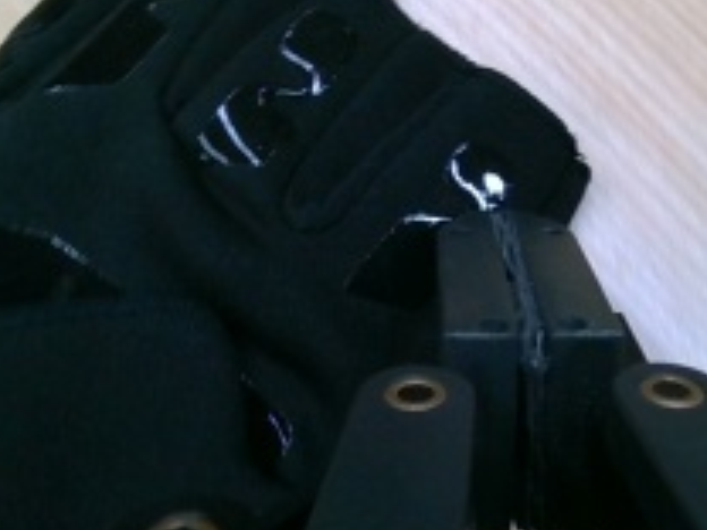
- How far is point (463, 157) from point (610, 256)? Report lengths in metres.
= 0.033
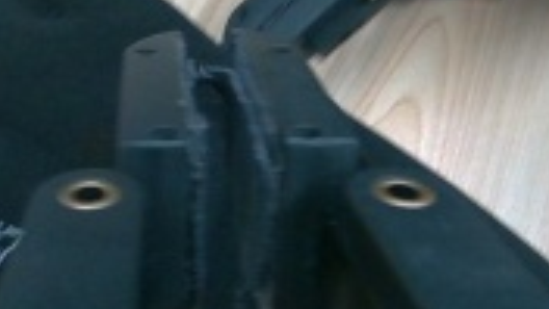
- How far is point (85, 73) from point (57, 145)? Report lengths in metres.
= 0.024
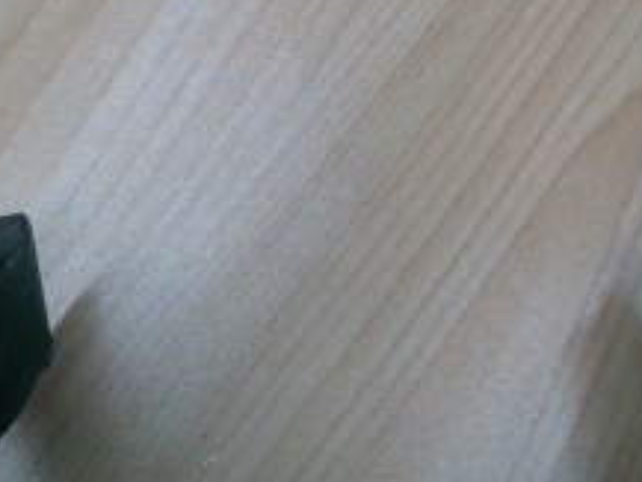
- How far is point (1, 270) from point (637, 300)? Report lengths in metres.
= 0.094
